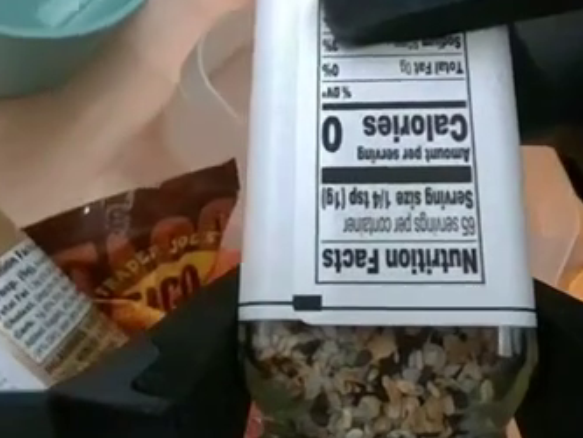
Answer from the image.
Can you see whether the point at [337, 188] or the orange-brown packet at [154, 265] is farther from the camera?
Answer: the orange-brown packet at [154, 265]
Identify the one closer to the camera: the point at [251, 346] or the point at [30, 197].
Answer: the point at [251, 346]
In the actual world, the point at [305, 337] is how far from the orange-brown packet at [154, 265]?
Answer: 14.3 cm
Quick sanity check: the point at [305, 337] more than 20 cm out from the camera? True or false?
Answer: false
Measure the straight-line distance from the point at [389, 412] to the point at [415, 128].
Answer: 3.9 cm
